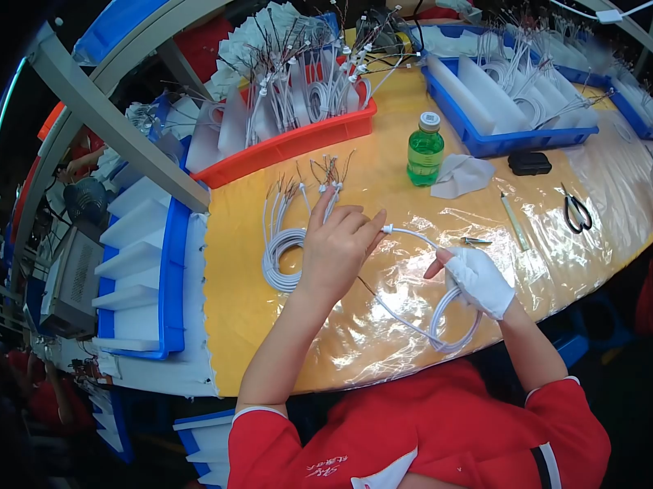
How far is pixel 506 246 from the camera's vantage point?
354 millimetres

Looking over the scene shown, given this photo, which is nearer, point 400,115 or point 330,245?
point 330,245

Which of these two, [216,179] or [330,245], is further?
[216,179]

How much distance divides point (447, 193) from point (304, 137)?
0.992ft

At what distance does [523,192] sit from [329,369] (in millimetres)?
485

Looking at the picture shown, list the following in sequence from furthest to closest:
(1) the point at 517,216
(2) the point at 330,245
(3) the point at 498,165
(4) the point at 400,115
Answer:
(4) the point at 400,115
(3) the point at 498,165
(1) the point at 517,216
(2) the point at 330,245

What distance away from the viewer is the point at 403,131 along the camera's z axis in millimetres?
489

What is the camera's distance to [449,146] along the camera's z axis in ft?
1.499

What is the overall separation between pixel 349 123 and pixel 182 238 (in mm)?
456

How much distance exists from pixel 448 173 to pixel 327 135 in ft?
0.834

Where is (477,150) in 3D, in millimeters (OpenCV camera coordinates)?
(291, -190, 406)

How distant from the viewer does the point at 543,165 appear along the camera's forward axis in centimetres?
37.0

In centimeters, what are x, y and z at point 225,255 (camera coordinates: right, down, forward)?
(-20.7, 2.1, 48.5)

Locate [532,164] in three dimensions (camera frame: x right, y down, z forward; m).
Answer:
(0.422, -0.174, 0.376)

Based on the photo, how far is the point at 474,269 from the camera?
0.248 meters

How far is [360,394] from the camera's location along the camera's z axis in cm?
33.5

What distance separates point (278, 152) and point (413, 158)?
0.277 m

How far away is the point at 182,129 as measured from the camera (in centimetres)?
74.9

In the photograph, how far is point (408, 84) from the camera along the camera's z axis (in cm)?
54.7

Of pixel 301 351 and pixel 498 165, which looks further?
pixel 498 165

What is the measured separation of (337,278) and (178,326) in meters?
0.403

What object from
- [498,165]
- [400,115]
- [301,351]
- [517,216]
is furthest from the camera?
[400,115]

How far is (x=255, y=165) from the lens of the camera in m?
0.524
